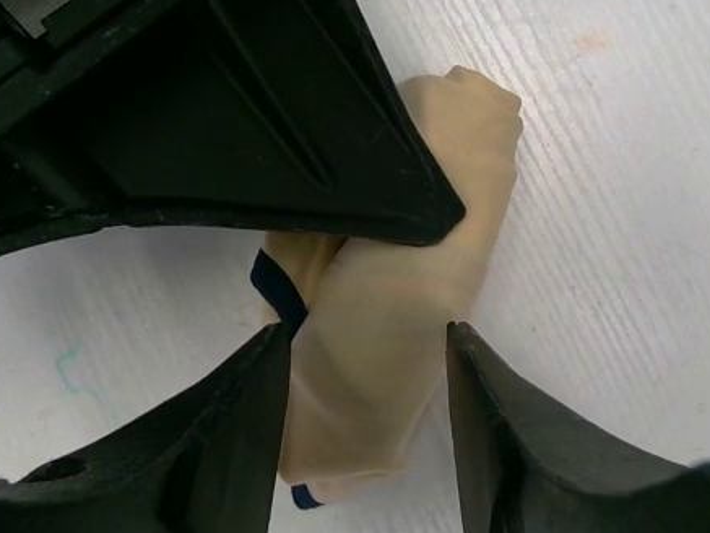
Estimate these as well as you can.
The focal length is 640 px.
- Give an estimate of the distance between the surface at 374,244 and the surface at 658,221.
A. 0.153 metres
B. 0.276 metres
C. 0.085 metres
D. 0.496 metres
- C. 0.085 metres
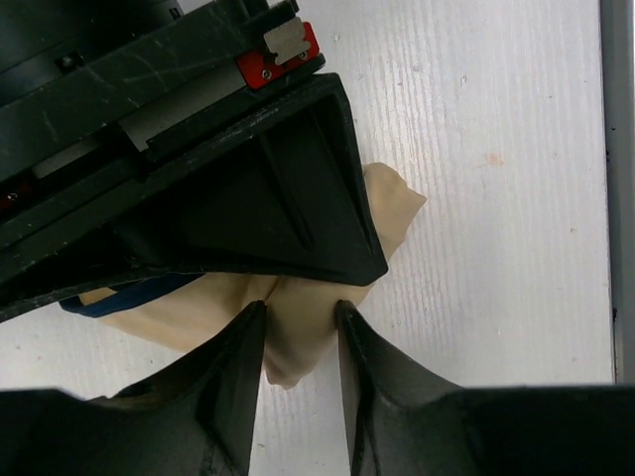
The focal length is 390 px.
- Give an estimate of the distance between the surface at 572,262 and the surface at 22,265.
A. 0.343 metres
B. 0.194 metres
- B. 0.194 metres
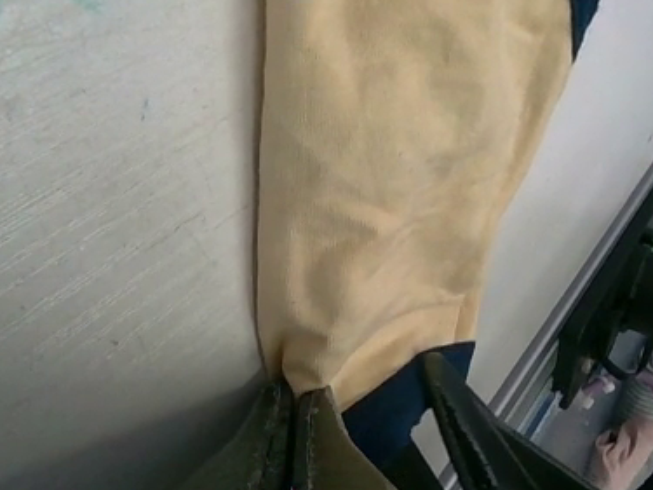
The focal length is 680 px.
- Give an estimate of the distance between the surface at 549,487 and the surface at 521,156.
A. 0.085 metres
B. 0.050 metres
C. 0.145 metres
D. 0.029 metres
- A. 0.085 metres
